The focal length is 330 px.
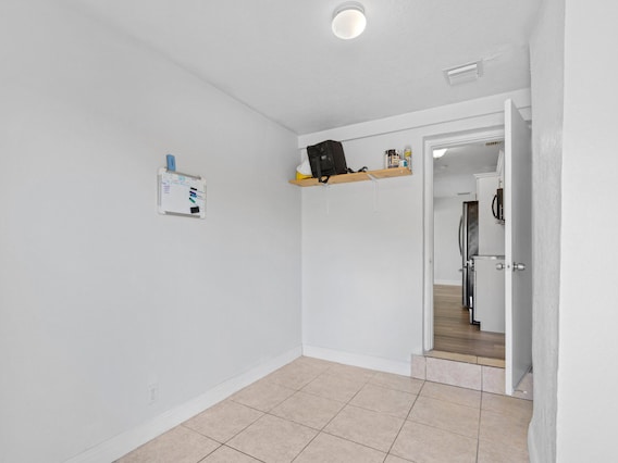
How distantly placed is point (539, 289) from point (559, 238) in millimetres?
576

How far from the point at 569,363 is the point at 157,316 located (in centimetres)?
203

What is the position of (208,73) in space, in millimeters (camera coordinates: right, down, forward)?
(-710, -1111, 2315)

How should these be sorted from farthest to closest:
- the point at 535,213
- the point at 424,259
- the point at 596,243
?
the point at 424,259 → the point at 535,213 → the point at 596,243

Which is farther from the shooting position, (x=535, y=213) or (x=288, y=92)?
(x=288, y=92)

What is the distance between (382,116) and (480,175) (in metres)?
1.89

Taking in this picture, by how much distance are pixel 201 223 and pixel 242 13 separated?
1.33m

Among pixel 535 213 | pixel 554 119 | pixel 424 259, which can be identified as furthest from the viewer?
pixel 424 259

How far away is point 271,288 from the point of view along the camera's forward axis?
10.3ft

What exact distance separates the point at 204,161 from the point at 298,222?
144cm

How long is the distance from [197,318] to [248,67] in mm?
1780

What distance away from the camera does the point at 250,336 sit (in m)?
2.83

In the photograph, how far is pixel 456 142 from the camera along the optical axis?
3.07 metres

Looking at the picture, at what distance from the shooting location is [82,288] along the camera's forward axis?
1639 mm

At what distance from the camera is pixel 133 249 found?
190cm

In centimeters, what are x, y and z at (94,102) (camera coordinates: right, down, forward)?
(-113, -68, 171)

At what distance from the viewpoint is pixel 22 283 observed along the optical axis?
142cm

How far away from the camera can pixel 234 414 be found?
7.53 ft

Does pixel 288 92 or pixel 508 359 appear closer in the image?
pixel 508 359

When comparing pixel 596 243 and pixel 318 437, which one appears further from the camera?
pixel 318 437

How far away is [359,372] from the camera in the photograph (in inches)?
123

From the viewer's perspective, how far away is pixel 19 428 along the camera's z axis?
1.40m

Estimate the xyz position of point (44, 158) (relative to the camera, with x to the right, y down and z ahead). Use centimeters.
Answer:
(-124, -34, 150)
